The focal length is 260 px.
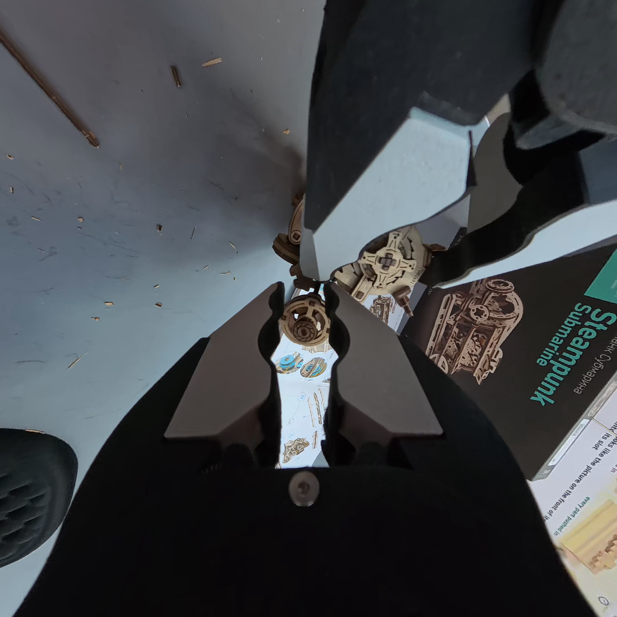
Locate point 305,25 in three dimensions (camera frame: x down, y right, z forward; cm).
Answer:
(-18.2, -0.2, 16.6)

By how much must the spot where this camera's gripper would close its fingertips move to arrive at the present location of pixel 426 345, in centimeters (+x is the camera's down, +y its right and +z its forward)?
(5.7, 13.8, 14.6)

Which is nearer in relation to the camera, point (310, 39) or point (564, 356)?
point (310, 39)

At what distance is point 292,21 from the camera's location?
0.163 meters

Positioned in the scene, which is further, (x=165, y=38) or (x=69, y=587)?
(x=165, y=38)

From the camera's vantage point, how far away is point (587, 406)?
18.8cm

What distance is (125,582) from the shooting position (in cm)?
4.0

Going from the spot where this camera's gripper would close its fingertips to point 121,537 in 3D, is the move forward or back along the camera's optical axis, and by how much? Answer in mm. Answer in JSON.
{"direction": "back", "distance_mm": 109}

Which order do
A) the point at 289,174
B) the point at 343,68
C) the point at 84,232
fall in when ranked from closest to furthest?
the point at 343,68, the point at 84,232, the point at 289,174

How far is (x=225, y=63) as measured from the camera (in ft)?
0.513

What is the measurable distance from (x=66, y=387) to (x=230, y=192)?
184 millimetres

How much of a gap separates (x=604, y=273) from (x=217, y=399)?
11.29 inches

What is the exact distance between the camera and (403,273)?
0.139m

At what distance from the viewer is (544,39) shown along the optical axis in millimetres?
30

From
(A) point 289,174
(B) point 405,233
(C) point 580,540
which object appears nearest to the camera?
(B) point 405,233

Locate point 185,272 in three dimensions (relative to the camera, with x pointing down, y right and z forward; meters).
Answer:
(-0.027, -0.092, 0.193)

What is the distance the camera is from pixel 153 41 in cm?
14.0

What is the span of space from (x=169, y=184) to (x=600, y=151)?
0.196 m

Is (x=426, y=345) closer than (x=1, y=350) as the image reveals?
No

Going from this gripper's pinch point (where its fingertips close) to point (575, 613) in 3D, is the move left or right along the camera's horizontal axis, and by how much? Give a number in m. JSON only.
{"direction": "right", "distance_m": 0.042}

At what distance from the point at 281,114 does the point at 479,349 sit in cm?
26.6

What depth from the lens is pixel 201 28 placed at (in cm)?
14.6

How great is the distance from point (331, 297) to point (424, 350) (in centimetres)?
22.0

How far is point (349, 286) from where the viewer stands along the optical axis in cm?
14.3

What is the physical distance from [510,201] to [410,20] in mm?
87

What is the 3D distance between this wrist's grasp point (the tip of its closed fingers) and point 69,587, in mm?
131

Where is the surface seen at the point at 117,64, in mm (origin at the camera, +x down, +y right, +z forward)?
(-130, -102, 137)
